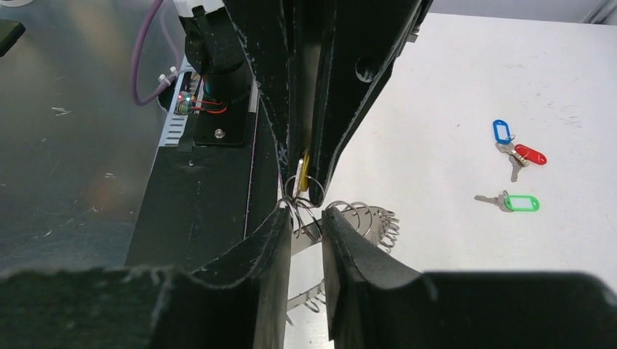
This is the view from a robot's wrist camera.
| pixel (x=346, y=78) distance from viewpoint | 10.3 centimetres. |
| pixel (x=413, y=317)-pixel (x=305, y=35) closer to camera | Pixel (x=413, y=317). |
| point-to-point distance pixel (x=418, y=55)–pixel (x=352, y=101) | 52.2 centimetres. |
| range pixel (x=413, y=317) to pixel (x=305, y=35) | 9.2 centimetres. |
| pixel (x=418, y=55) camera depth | 56.0 centimetres. |
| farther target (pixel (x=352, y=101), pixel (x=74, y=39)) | Pixel (x=74, y=39). |
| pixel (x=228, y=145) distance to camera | 42.8 centimetres. |
